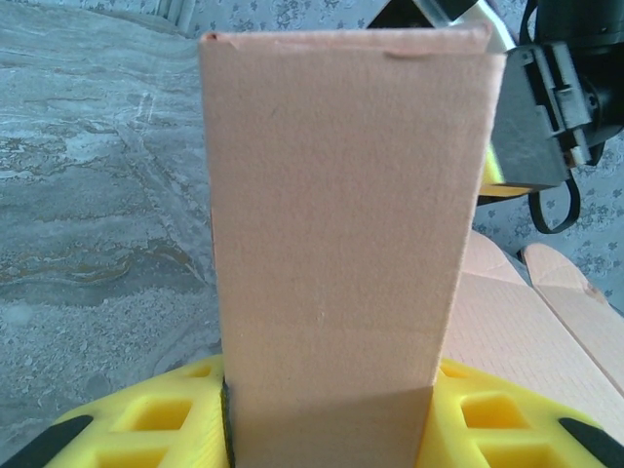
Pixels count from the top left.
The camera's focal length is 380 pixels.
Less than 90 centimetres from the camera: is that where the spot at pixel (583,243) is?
yes
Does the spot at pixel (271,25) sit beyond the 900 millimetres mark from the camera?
no
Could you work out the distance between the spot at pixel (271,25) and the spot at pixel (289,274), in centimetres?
67.0
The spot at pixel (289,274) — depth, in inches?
2.5
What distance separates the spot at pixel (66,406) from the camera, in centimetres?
17.1
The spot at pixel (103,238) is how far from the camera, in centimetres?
24.6
